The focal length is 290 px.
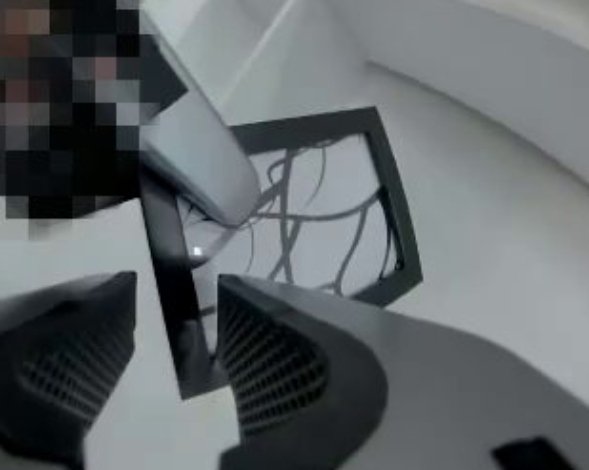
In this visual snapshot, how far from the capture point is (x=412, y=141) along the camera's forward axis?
49.7cm

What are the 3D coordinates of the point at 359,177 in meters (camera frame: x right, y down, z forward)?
(0.038, -0.031, 0.174)

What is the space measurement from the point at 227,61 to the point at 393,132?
39.6 cm

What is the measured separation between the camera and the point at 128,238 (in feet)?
1.38

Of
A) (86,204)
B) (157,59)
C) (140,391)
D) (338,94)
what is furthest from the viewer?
(338,94)

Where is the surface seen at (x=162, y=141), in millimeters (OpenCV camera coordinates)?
(-46, -32, 92)

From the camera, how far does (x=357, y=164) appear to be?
173 millimetres

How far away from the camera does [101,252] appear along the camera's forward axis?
357mm

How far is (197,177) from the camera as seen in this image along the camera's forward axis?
105 millimetres

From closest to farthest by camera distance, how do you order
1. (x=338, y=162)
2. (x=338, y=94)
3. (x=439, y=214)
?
(x=338, y=162)
(x=439, y=214)
(x=338, y=94)

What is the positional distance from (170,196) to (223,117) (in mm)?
329

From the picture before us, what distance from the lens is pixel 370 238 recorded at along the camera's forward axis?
0.18 meters

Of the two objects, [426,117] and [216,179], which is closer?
[216,179]

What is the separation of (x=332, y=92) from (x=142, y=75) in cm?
49.6

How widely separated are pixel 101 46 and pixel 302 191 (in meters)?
0.12

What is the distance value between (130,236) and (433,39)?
1.731 feet

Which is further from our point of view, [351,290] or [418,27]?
[418,27]

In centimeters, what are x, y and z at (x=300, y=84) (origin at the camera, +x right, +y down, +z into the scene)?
(2.3, -24.2, 44.8)

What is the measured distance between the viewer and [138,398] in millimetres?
279

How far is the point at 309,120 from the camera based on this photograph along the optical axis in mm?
151

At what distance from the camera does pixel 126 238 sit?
0.42m

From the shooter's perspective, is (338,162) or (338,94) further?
(338,94)

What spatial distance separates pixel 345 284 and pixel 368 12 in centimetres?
37.7
